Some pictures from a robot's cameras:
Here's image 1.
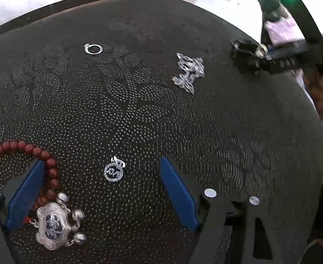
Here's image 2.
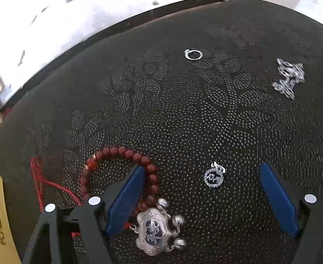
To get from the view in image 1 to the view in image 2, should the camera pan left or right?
left
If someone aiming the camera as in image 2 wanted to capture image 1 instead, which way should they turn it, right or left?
right
